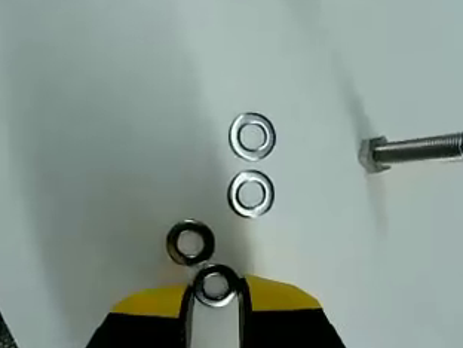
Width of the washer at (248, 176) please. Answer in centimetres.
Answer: 1.9cm
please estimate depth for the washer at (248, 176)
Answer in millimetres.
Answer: 128mm
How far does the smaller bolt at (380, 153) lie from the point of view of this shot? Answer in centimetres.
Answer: 12.3cm
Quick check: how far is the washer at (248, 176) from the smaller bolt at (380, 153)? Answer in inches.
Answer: 2.4in
